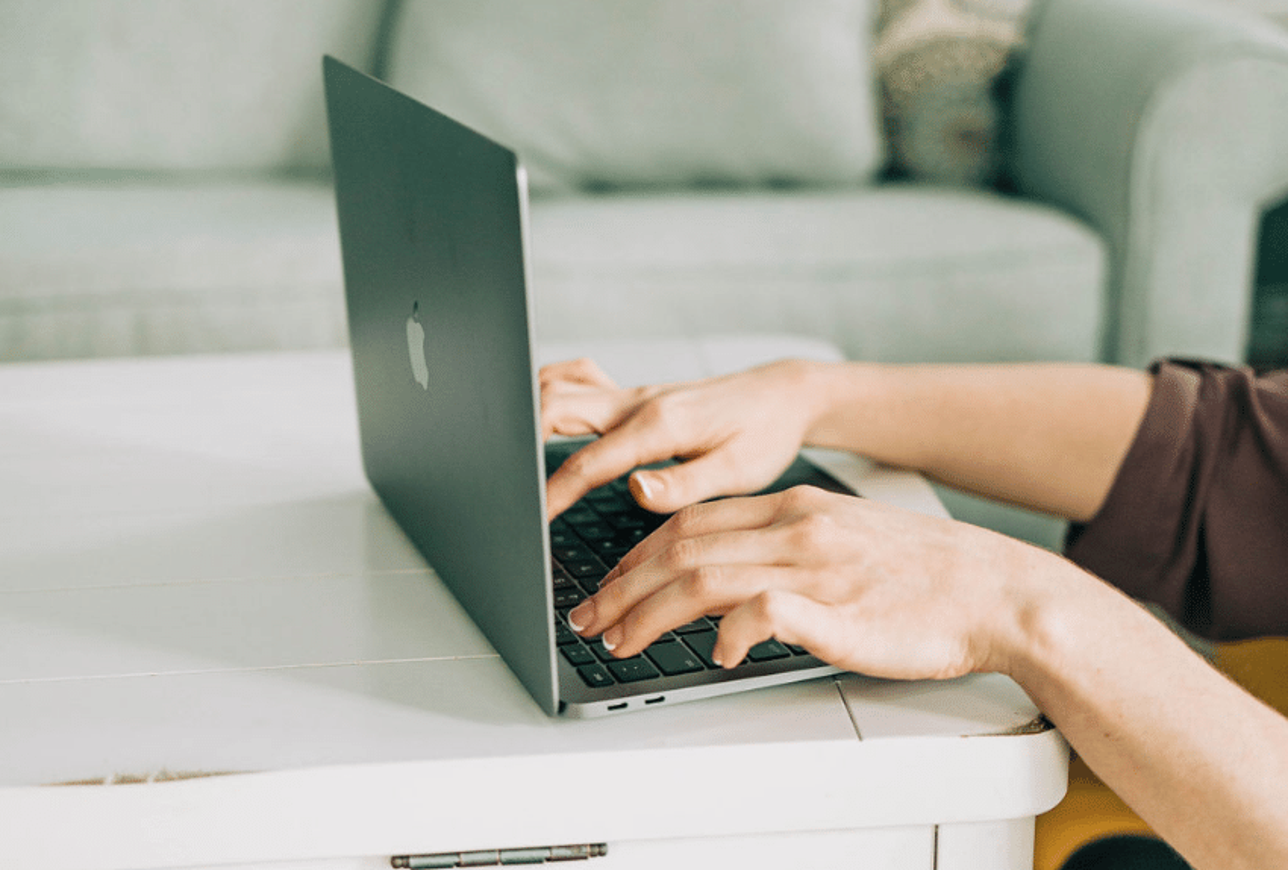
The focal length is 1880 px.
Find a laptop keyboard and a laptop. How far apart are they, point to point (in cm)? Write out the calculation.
Laptop keyboard: pixel (584, 572), depth ≈ 82.2 cm
Laptop: pixel (487, 408), depth ≈ 72.0 cm
Offset in the image plane ≈ 7.8 cm
Depth offset = 82.2 - 72.0 = 10.2 cm
Straight-line distance = √(offset in the image plane² + depth offset²) = √(7.8² + 10.2²) = 12.8 cm
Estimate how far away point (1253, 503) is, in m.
0.98
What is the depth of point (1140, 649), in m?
0.74
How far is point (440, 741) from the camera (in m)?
0.71
